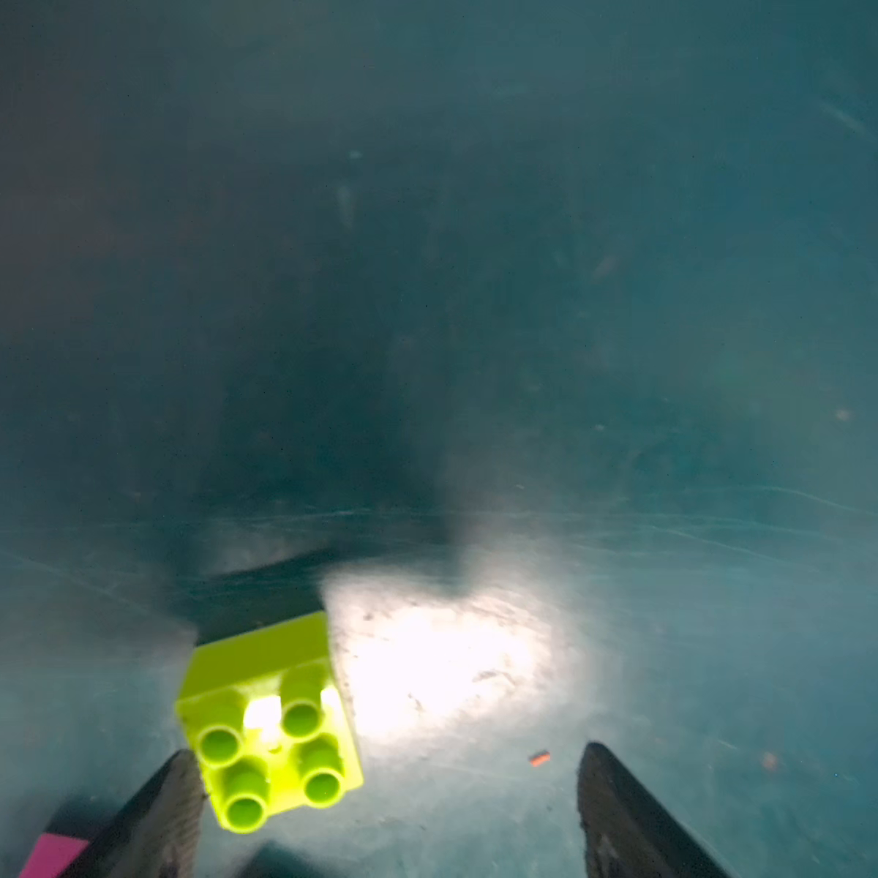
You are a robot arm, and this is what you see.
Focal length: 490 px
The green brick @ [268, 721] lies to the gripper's left.
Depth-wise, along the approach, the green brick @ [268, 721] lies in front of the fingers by 6 mm.
